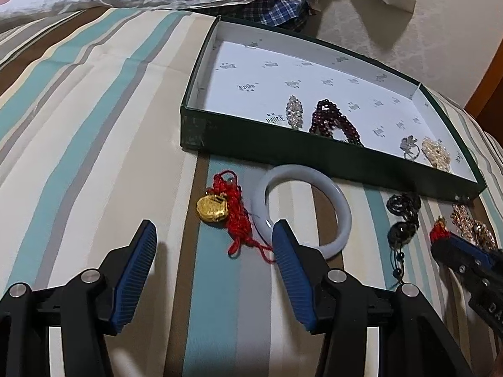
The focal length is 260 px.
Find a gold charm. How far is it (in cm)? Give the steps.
Location: (211, 208)
Edges: (197, 210), (227, 205)
Size in the image = sqrt((227 - 197)**2 + (210 - 205)**2) = 30 px
True size ~ 1.8 cm
Depth = focal length * true size / size in the image = 260 * 1.8 / 30 = 15.6 cm
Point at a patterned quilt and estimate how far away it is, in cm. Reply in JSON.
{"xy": [30, 166], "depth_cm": 14.8}
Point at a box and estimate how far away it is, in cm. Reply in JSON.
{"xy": [248, 69], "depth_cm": 27.3}
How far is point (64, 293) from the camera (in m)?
0.06
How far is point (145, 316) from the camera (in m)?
0.11
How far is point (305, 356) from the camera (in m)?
0.10
